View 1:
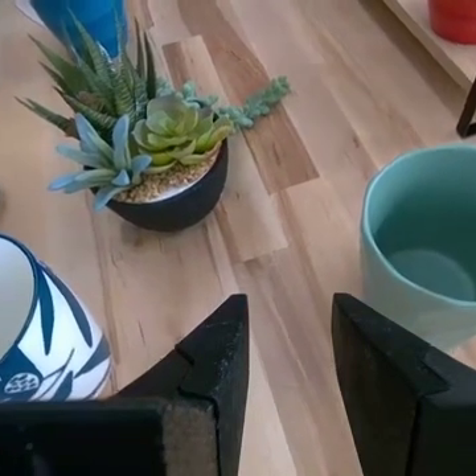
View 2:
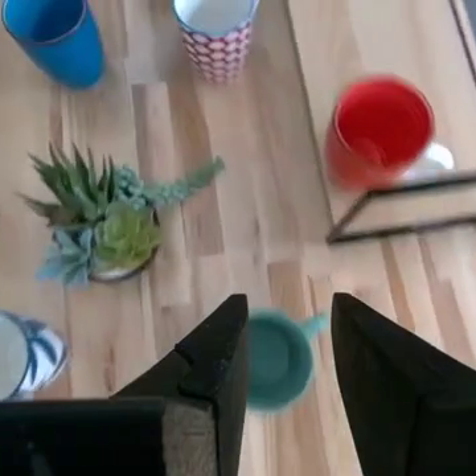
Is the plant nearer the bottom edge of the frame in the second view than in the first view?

yes

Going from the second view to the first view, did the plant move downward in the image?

no

